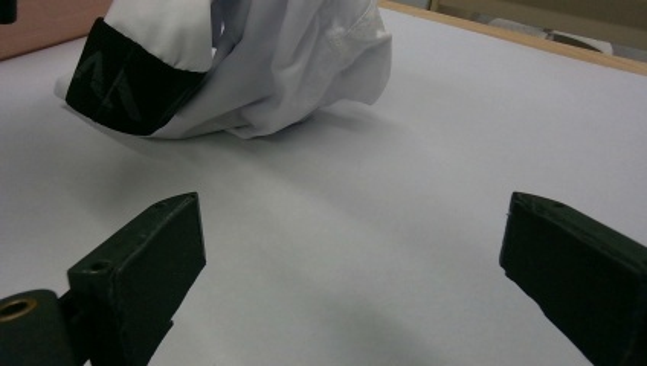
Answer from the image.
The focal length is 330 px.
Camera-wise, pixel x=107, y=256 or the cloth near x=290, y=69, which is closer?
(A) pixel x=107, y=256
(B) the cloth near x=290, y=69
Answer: (A)
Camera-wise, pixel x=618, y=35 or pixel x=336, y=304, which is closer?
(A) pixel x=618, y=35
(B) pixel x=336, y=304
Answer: (B)
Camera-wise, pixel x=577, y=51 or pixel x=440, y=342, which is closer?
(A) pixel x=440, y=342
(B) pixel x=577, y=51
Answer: (A)
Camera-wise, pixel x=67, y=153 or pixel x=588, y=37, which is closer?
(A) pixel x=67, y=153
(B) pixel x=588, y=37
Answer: (A)
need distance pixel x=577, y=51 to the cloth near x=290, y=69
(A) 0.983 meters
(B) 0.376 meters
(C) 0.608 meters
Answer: (B)
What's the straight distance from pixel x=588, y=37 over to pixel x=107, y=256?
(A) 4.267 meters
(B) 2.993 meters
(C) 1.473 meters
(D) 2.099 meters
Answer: (C)
